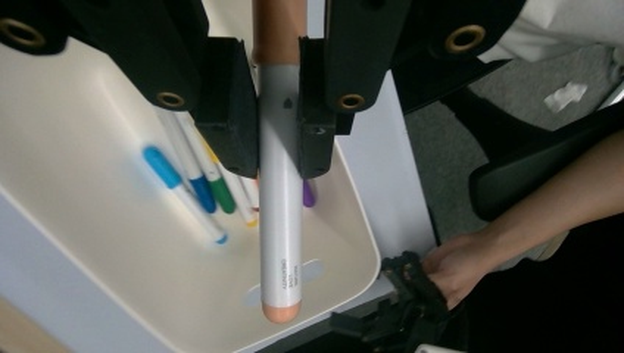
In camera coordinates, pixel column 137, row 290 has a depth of 25 cm.
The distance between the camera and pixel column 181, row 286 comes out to 30 cm.
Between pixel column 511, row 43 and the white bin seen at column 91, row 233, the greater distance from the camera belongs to pixel column 511, row 43.
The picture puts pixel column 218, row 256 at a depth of 36 cm.
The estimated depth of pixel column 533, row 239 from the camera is 37 cm.
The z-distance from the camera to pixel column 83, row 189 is 24 cm.
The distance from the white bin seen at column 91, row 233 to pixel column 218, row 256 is 15 cm.
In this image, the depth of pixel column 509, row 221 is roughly 39 cm.
